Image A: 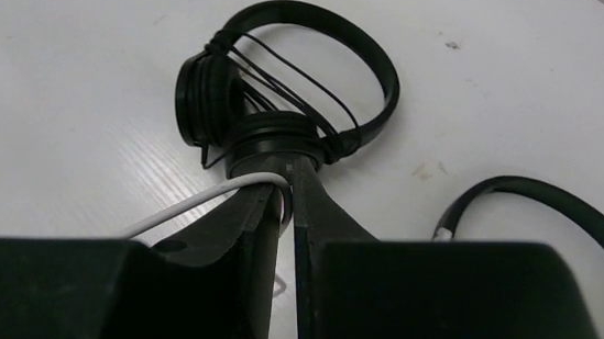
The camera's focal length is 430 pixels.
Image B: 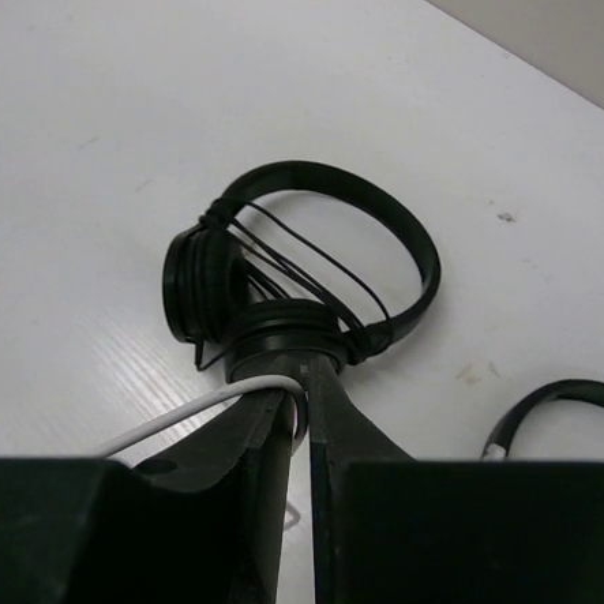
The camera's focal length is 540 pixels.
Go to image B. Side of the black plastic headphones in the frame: left.
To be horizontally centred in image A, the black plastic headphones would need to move right.
